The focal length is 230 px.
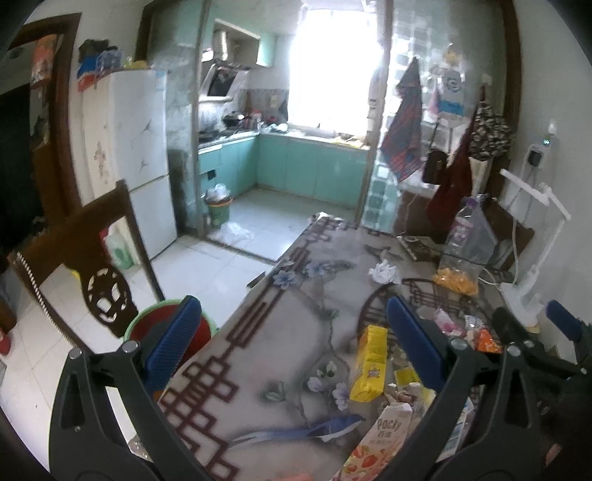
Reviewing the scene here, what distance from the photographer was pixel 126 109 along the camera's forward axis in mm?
997

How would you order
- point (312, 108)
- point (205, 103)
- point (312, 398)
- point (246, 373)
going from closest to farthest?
1. point (312, 398)
2. point (246, 373)
3. point (205, 103)
4. point (312, 108)

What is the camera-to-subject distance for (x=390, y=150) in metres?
1.018

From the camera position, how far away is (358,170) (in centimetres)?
255.5

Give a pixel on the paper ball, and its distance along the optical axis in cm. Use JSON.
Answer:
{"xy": [384, 273], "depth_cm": 54.0}

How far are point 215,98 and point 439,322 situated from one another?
2944 mm

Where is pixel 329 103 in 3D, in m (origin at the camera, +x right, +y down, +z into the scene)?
(0.469, -1.748, 2.704)

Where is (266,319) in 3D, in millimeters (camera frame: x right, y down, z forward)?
(-57, 179, 440)

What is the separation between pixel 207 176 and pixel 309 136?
142.0 centimetres

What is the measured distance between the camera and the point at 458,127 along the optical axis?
33.44 inches

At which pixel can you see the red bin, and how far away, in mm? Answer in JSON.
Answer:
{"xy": [146, 320], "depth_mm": 481}

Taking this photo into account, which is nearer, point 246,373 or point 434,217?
point 246,373

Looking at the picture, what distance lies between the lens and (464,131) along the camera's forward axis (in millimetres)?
829

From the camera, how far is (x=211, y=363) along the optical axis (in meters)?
0.336

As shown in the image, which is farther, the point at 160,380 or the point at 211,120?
the point at 211,120

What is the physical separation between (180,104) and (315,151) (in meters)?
1.684

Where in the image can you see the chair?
[92,266]

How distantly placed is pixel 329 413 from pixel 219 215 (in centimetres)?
197.6

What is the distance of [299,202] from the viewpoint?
280.2 cm

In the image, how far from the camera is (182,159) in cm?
163.5
